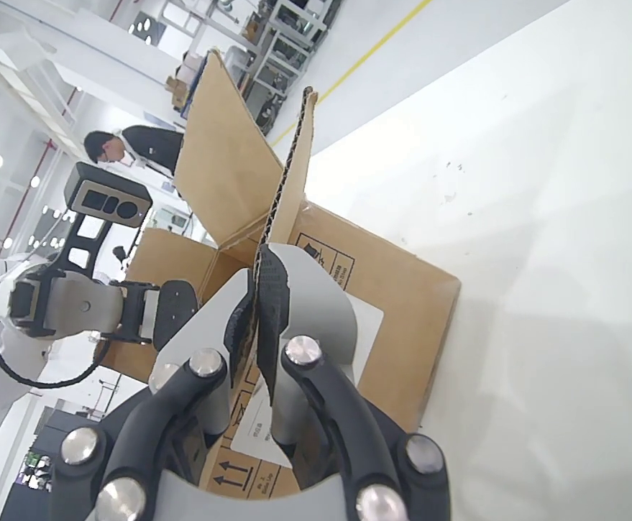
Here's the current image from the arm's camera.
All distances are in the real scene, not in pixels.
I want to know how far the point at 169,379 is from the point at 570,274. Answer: 20.7 centimetres
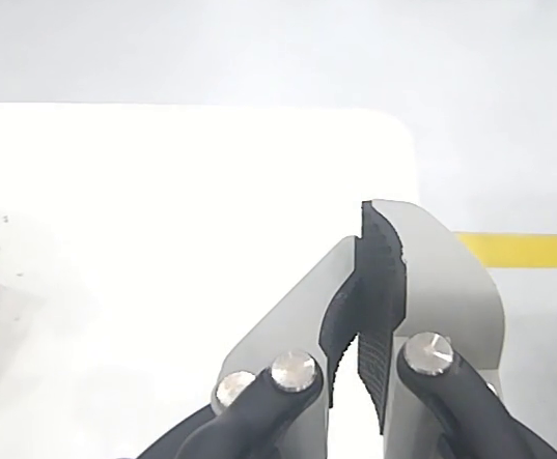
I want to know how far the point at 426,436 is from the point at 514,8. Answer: 208.1 centimetres
